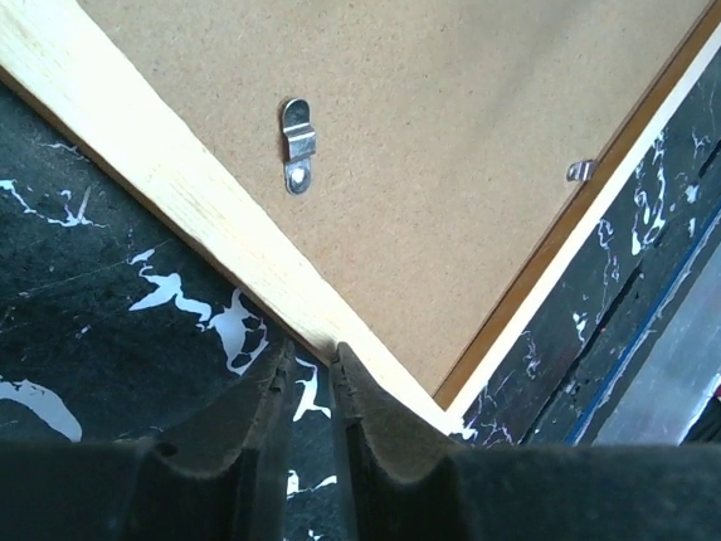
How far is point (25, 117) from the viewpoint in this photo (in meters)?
0.095

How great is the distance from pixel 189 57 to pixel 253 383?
6.6 centimetres

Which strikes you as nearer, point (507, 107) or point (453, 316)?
point (507, 107)

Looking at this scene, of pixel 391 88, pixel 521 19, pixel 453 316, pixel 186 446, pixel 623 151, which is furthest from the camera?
pixel 623 151

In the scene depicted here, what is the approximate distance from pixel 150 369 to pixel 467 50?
124 mm

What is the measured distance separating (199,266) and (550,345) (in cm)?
24.1

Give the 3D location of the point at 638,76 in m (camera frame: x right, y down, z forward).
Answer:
(0.119, -0.083, 0.244)

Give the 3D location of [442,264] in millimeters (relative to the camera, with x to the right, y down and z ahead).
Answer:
(28, -2, 189)

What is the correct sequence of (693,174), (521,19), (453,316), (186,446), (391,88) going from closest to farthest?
(186,446), (391,88), (521,19), (453,316), (693,174)

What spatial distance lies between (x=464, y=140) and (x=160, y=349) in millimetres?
110

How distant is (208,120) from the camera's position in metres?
0.113

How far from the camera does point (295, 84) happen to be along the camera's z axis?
0.124 metres

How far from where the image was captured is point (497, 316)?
22.6 cm

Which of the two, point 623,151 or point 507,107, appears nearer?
point 507,107

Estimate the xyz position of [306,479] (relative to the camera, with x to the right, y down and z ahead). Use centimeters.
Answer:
(-2.0, 7.8, 19.8)

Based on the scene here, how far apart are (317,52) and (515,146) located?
0.095 meters

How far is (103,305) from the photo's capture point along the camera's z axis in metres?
0.118

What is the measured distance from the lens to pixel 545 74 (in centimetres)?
19.3

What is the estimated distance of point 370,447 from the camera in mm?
76

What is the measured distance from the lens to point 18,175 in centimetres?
9.7

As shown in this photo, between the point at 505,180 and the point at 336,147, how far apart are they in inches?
3.22

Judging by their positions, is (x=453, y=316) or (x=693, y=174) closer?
(x=453, y=316)

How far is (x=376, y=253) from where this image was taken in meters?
0.164
